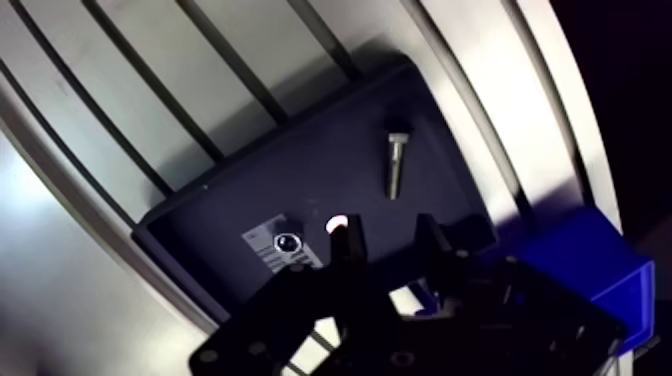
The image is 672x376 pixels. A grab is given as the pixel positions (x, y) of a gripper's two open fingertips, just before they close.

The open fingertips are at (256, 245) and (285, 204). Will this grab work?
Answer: No

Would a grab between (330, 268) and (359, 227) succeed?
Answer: No

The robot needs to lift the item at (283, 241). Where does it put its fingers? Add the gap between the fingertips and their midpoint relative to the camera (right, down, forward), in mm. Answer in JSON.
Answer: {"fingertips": [[275, 215], [301, 255]], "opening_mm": 36, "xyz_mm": [-22, 29, 254]}

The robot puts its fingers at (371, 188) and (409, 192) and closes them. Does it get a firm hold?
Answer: Yes

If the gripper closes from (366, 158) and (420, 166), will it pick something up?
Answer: Yes

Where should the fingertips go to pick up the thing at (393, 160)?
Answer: [[366, 159], [420, 161]]

